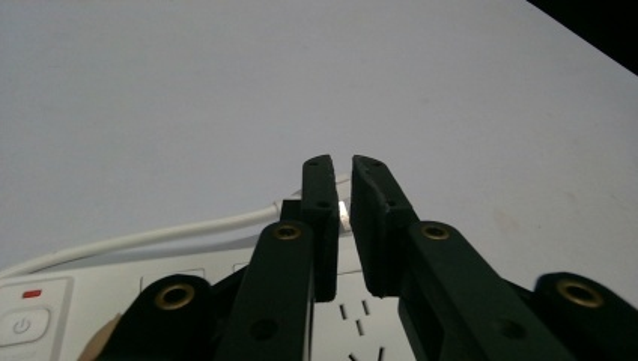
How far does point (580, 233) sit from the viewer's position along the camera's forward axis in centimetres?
26.5

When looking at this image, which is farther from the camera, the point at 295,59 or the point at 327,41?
the point at 327,41

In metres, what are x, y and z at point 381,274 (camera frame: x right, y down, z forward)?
(0.016, 0.024, 0.083)

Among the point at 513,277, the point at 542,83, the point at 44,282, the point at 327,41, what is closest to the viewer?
the point at 44,282

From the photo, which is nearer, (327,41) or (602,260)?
(602,260)

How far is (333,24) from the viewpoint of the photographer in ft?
1.31

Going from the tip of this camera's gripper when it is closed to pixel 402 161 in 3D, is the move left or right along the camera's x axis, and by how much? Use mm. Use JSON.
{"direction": "right", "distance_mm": 62}

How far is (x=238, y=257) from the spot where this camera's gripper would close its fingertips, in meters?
0.09

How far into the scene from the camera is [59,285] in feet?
0.48

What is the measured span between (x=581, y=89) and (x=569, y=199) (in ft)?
0.76

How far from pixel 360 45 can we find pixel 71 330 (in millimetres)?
365

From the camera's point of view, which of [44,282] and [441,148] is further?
[441,148]

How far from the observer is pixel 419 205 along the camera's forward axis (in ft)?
0.83

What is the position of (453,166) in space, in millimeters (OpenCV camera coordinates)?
(120, -12, 285)

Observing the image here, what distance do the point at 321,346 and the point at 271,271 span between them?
4.45 inches

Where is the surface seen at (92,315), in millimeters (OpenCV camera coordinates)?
(-101, 61, 144)

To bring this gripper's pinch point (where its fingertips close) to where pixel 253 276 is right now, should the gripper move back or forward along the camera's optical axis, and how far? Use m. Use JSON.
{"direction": "back", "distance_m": 0.052}

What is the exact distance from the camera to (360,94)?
0.32 metres

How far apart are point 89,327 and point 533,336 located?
16.7 centimetres

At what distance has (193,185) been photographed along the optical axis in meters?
0.23

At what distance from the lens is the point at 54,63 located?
268mm

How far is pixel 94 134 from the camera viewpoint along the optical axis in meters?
0.23

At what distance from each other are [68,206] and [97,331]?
0.314 ft

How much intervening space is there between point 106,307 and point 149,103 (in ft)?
0.57

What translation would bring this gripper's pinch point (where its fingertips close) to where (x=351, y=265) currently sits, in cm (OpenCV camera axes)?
(0.8, 4.1, 7.1)

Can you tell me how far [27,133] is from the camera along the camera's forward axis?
0.736 ft

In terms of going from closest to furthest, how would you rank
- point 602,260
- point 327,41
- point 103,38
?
point 602,260, point 103,38, point 327,41
